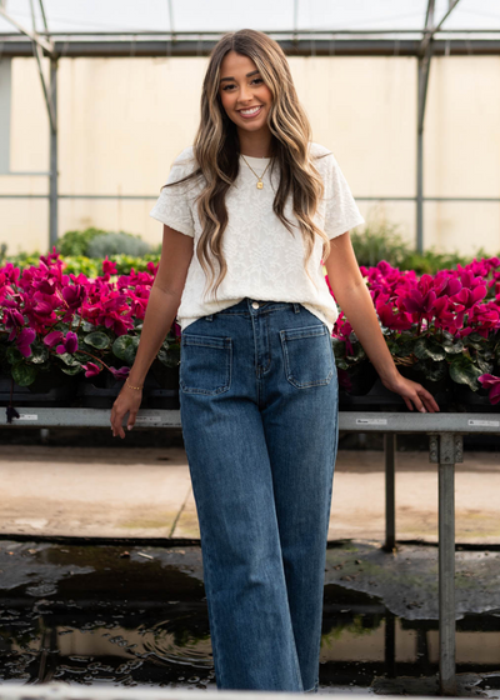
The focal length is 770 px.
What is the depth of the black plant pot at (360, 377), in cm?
212.9
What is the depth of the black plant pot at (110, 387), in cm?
209.8
